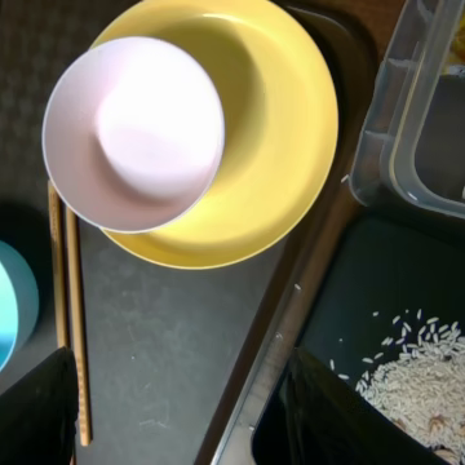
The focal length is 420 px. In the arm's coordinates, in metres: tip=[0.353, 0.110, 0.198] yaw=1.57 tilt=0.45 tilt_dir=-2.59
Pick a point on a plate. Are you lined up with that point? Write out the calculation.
Plate: at (248, 43)
Spot straight below the gripper: (250, 268)
Offset right in the picture ≈ -0.003 m
Offset up in the picture ≈ 0.153 m
Picture right, in the arm's axes = (cos(yaw), sin(yaw)) = (cos(1.57), sin(1.57)) = (0.001, 1.000)
Picture up, in the arm's axes = (-sin(yaw), cos(yaw)) = (-1.000, 0.001)
Move = offset right × picture right + offset up × picture up = -0.003 × (0.001, 1.000) + 0.153 × (-1.000, 0.001) = (-0.153, -0.003) m
New position = tip + move = (0.353, 0.110) + (-0.153, -0.003) = (0.200, 0.107) m
Distance to move = √((-0.153)² + (-0.003)²) = 0.153 m
Lined up (within 0.02 m)? 0.153 ≥ 0.02, so no
